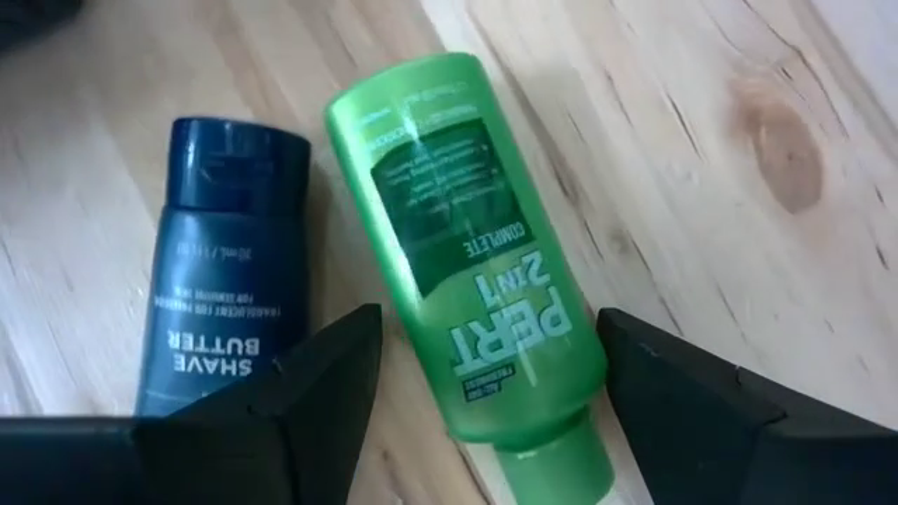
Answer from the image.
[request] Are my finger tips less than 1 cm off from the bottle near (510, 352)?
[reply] no
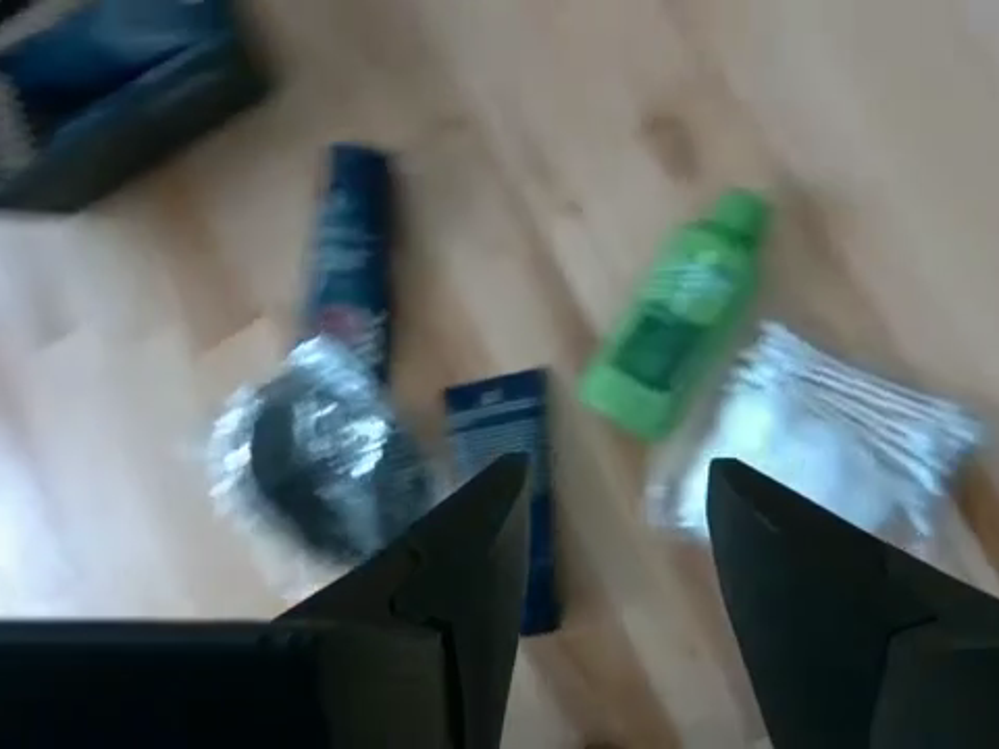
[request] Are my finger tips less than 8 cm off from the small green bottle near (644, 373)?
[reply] no
